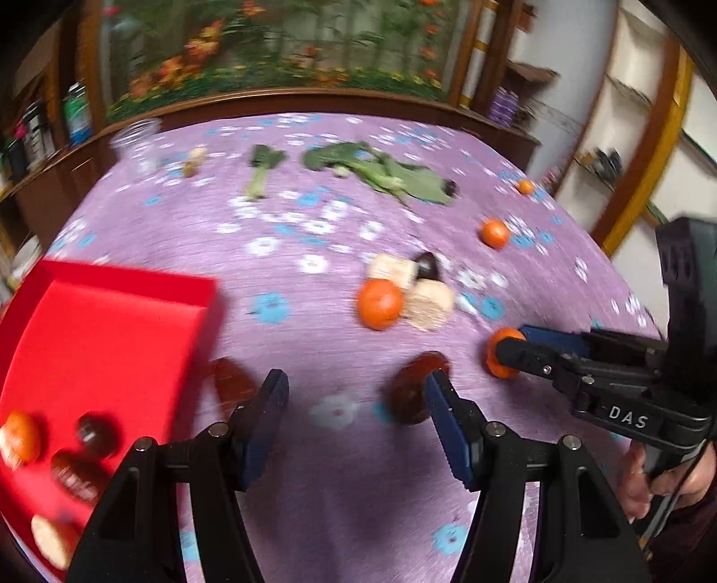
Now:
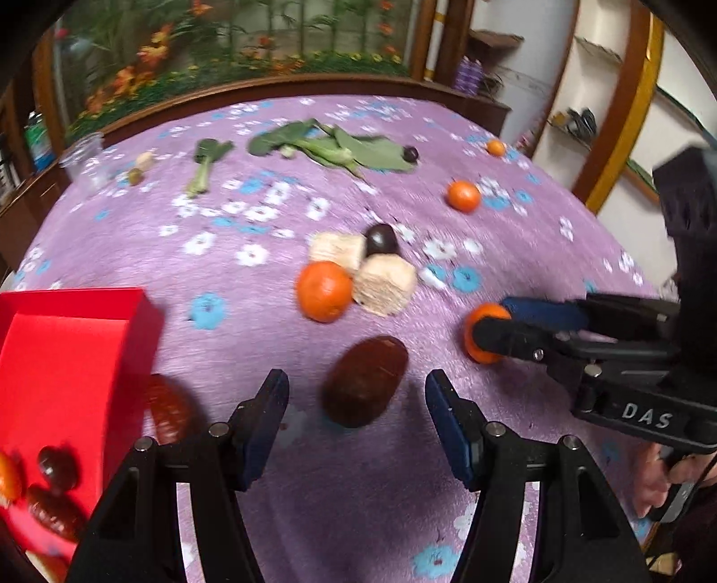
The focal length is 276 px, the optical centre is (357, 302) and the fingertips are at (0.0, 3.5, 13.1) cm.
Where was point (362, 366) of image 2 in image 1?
[414, 370]
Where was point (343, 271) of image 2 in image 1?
[397, 290]
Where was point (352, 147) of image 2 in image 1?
[400, 176]
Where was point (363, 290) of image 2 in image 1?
[410, 307]
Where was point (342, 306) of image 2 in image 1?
[393, 319]
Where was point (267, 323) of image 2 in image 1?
[326, 325]
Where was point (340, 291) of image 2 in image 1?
[394, 306]
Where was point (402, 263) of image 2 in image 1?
[444, 288]
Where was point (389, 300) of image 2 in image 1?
[431, 318]
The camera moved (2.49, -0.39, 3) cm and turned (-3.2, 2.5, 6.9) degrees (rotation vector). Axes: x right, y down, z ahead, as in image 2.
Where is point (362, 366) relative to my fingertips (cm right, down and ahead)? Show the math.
Same point in image 1: (414, 370)
Lens distortion: small
Without the rotation = (414, 370) rotated by (3.2, -2.5, -6.9) degrees = (408, 347)
Disparity in x = 408 - 362 = 46 px
Pixels from centre = 408 - 357 = 51 px
Depth = (focal length * move right - pixels from centre * move ahead) / disparity = (276 * 2.49 - 51 * 3) / 46 = (687.24 - 153) / 46 = 534.24 / 46 = 11.6 cm
Right of the camera = (x - centre x) * depth / focal length = (362 - 357) * 11.6 / 276 = 0.2 cm
Down from the camera = (y - centre y) * depth / focal length = (366 - 302) * 11.6 / 276 = 2.7 cm
From the fingertips = (right, down, depth) - fingertips = (0.2, 2.7, 11.6) - (0.0, 3.5, 13.1) = (0.2, -0.8, -1.5) cm
Between the fingers? maybe
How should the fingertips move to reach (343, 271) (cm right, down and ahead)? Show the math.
Same point in image 1: (397, 290)
Lens distortion: small
Without the rotation = (397, 290) rotated by (3.2, -2.5, -6.9) degrees = (382, 271)
Disparity in x = 382 - 343 = 39 px
Pixels from centre = 382 - 357 = 25 px
Depth = (focal length * move right - pixels from centre * move ahead) / disparity = (276 * 2.49 - 25 * 3) / 39 = (687.24 - 75) / 39 = 612.24 / 39 = 15.7 cm
Right of the camera = (x - centre x) * depth / focal length = (343 - 357) * 15.7 / 276 = -0.8 cm
Down from the camera = (y - centre y) * depth / focal length = (271 - 302) * 15.7 / 276 = -1.8 cm
From the fingertips = (right, down, depth) - fingertips = (-0.8, -1.8, 15.7) - (0.0, 3.5, 13.1) = (-0.8, -5.3, 2.6) cm
Between the fingers? no
